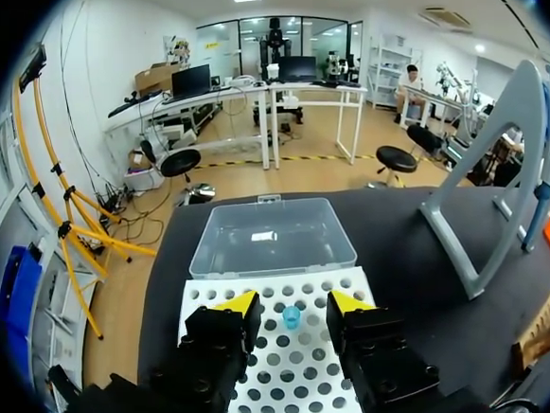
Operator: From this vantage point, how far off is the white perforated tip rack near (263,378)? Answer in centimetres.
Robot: 8.6 centimetres
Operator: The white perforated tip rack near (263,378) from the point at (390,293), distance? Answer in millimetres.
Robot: 154 millimetres
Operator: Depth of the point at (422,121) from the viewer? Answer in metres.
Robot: 2.159 metres
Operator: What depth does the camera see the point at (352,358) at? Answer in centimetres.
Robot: 5.6 centimetres
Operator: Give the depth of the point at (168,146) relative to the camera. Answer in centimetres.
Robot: 218.6 centimetres
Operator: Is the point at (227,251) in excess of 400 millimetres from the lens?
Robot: No
